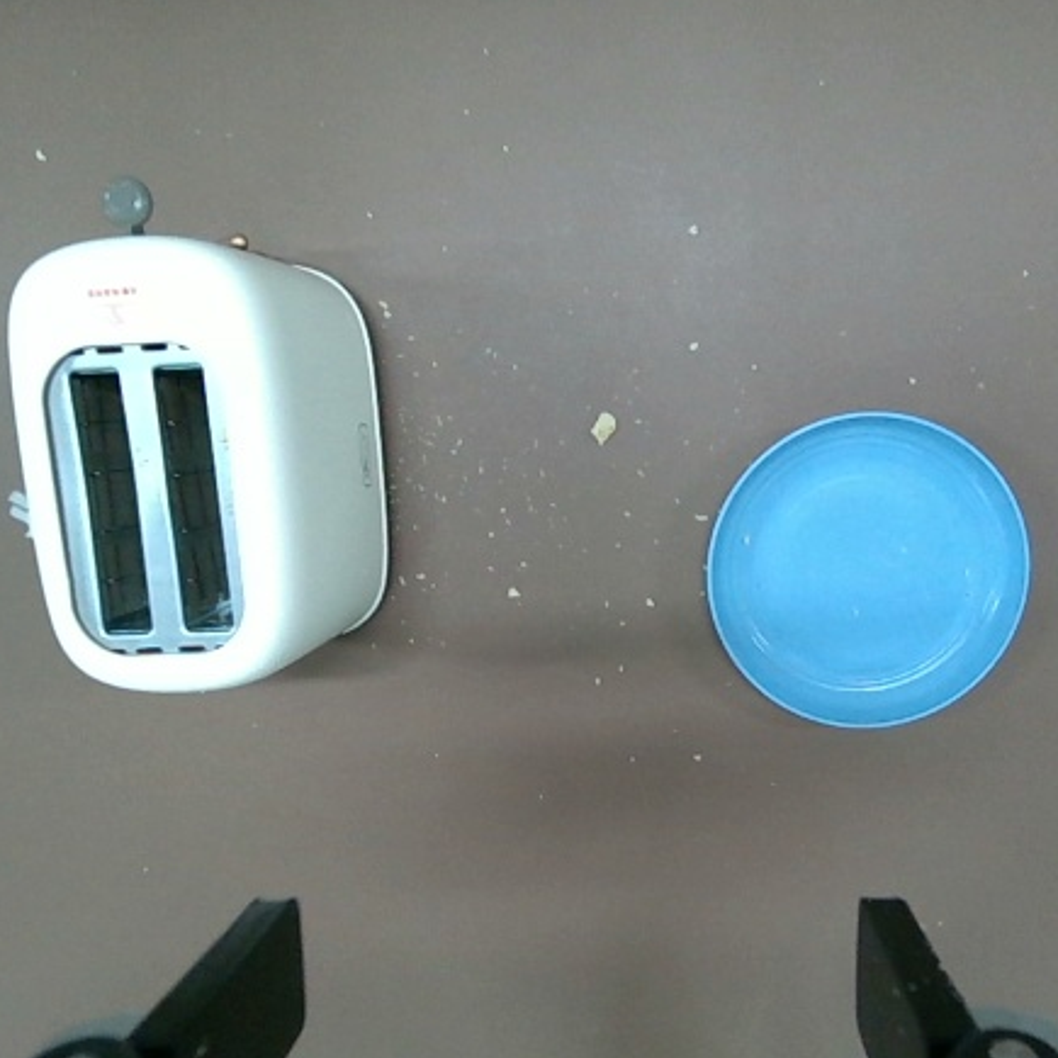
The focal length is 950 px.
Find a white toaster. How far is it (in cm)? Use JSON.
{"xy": [193, 375], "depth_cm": 47.1}
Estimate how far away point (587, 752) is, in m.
0.63
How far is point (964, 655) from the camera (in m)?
0.60
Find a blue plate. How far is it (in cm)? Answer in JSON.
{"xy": [869, 541], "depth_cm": 59.5}
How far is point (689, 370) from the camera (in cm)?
58.7
